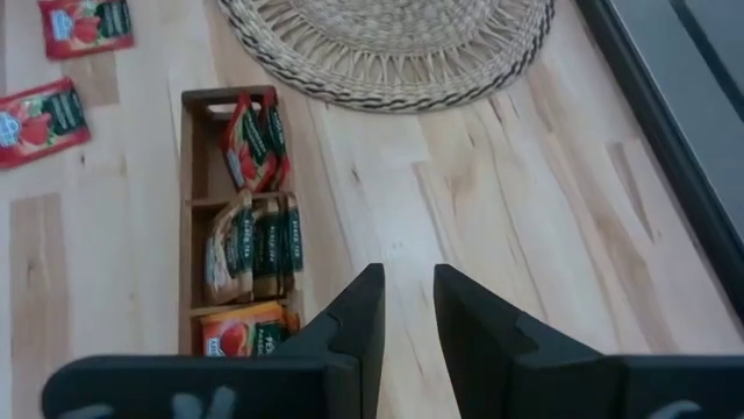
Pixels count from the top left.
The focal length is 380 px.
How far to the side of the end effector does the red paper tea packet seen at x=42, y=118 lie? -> 0.287m to the left
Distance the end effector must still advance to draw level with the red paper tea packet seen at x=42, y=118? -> 0.226m
